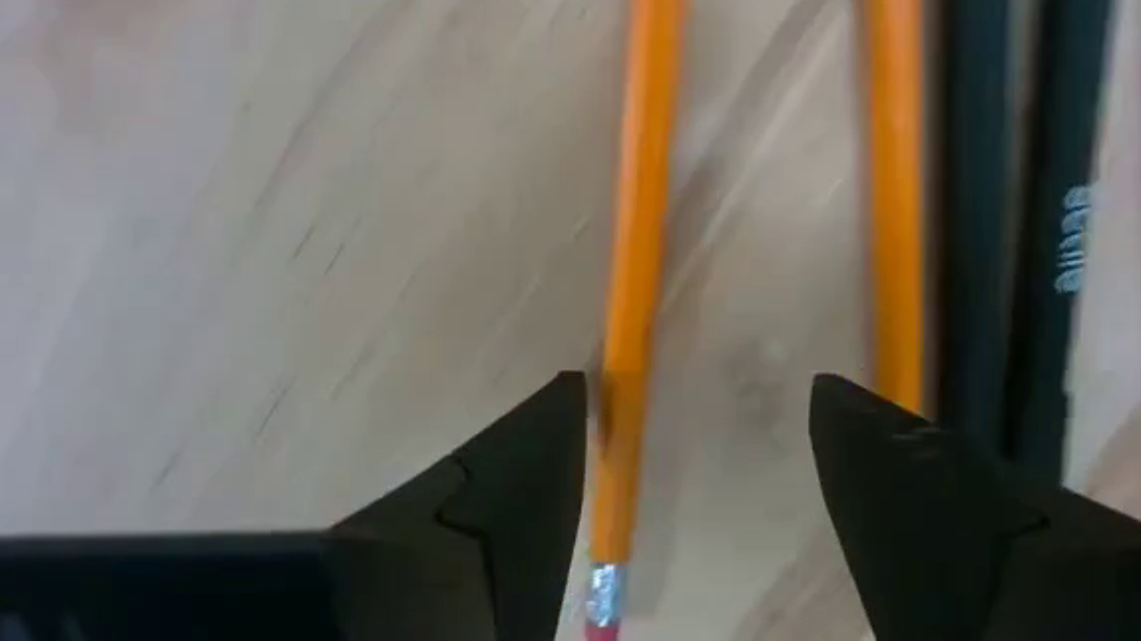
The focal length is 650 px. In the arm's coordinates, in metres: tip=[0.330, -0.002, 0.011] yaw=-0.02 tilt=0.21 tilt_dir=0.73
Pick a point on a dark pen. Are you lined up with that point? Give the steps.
Dark pen: at (1054, 204)
Going straight down, the gripper lands at: (694, 388)
Gap right in the image ≈ 0.058 m
Gap up in the image ≈ 0.033 m
Image right, in the arm's axes = (cos(yaw), sin(yaw)) = (cos(-0.02), sin(-0.02)) = (1.000, -0.020)
Image up, in the arm's axes = (-sin(yaw), cos(yaw)) = (0.020, 1.000)
Move = gap right * image right + gap up * image up = 0.058 * (1.000, -0.020) + 0.033 * (0.020, 1.000) = (0.059, 0.032) m
Target = tip + move = (0.330, -0.002) + (0.059, 0.032) = (0.389, 0.030) m
Length of the move = sqrt(0.059^2 + 0.032^2) = 0.067 m
Lined up (within 0.02 m)? 0.067 >= 0.02, so no
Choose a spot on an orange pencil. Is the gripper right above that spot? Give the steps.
Orange pencil: at (636, 265)
Going straight down, the gripper lands at: (694, 388)
Gap right in the image ≈ -0.011 m
Gap up in the image ≈ 0.024 m
Image right, in the arm's axes = (cos(yaw), sin(yaw)) = (cos(-0.02), sin(-0.02)) = (1.000, -0.020)
Image up, in the arm's axes = (-sin(yaw), cos(yaw)) = (0.020, 1.000)
Move = gap right * image right + gap up * image up = -0.011 * (1.000, -0.020) + 0.024 * (0.020, 1.000) = (-0.011, 0.024) m
Target = tip + move = (0.330, -0.002) + (-0.011, 0.024) = (0.319, 0.022) m
Length of the move = sqrt((-0.011)^2 + 0.024^2) = 0.026 m
Lined up (within 0.02 m)? 0.026 >= 0.02, so no
